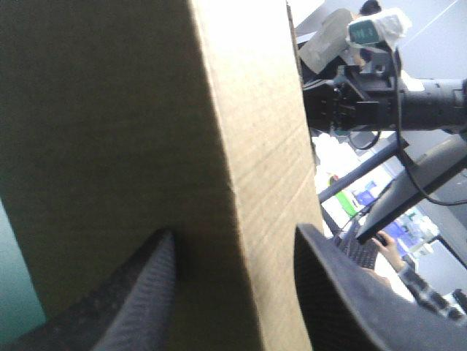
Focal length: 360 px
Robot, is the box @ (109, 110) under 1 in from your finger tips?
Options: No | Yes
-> No
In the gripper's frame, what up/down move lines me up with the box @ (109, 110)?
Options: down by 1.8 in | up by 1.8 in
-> up by 1.8 in
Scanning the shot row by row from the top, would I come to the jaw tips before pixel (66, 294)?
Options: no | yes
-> yes
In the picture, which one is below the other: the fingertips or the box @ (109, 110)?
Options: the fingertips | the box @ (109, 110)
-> the fingertips
